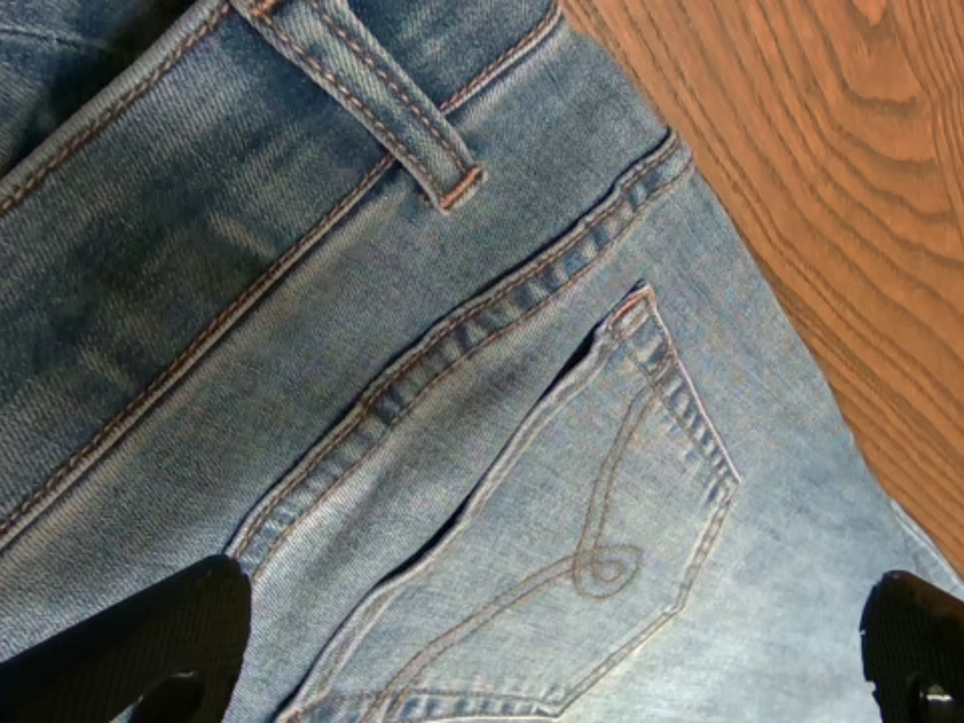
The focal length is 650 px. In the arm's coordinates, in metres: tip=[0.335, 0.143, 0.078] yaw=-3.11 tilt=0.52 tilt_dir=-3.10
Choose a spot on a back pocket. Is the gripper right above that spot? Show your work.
Back pocket: at (551, 581)
Going straight down, the gripper lands at: (386, 368)
Error right in the image ≈ 0.043 m
Error up in the image ≈ -0.086 m
Image right, in the arm's axes = (cos(yaw), sin(yaw)) = (cos(-3.11), sin(-3.11)) = (-1.000, -0.032)
Image up, in the arm's axes = (-sin(yaw), cos(yaw)) = (0.032, -1.000)
Move = error right · image right + error up · image up = 0.043 · (-1.000, -0.032) + (-0.086) · (0.032, -1.000) = (-0.046, 0.085) m
New position = tip + move = (0.335, 0.143) + (-0.046, 0.085) = (0.289, 0.228) m
Distance to move = √((-0.046)² + 0.085²) = 0.097 m
Lined up (within 0.02 m)? 0.097 ≥ 0.02, so no
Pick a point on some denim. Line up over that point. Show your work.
Denim: at (354, 334)
Going straight down, the gripper lands at: (386, 368)
Error right in the image ≈ -0.007 m
Error up in the image ≈ 0.010 m
Image right, in the arm's axes = (cos(yaw), sin(yaw)) = (cos(-3.11), sin(-3.11)) = (-1.000, -0.032)
Image up, in the arm's axes = (-sin(yaw), cos(yaw)) = (0.032, -1.000)
Move = error right · image right + error up · image up = -0.007 · (-1.000, -0.032) + 0.010 · (0.032, -1.000) = (0.007, -0.010) m
New position = tip + move = (0.335, 0.143) + (0.007, -0.010) = (0.342, 0.133) m
Distance to move = √(0.007² + (-0.010)²) = 0.012 m
Lined up to begin with (within 0.02 m)? 0.012 < 0.02, so yes
